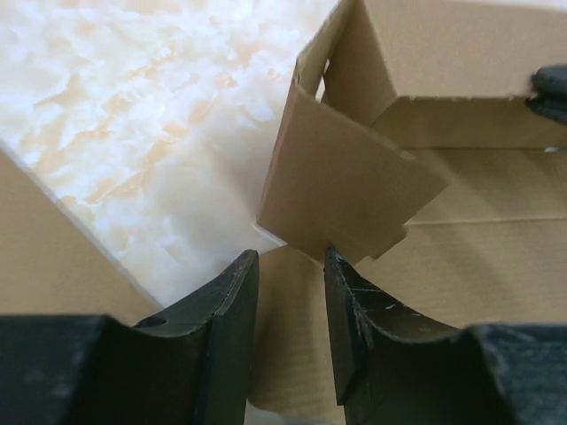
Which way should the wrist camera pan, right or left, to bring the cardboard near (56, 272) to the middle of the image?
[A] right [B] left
[B]
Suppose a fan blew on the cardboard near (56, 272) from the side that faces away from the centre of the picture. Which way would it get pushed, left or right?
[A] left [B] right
[B]
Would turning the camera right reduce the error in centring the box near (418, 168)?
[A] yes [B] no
[A]
